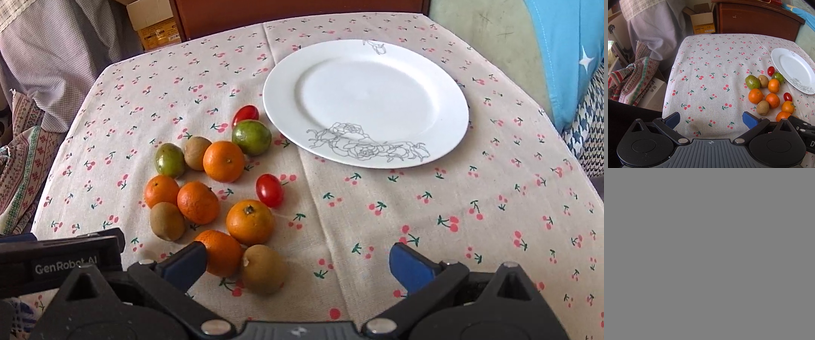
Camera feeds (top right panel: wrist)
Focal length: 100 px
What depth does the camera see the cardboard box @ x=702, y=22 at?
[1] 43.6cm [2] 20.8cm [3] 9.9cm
[1] 43.6cm
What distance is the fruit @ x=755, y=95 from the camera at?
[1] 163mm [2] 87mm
[1] 163mm
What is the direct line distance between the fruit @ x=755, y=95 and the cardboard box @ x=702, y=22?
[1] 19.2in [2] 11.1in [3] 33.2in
[1] 19.2in
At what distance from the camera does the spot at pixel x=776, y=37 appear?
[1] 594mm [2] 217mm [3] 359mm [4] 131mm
[3] 359mm
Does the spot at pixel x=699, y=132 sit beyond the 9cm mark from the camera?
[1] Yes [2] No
[1] Yes
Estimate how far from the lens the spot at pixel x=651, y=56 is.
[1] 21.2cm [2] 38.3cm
[2] 38.3cm
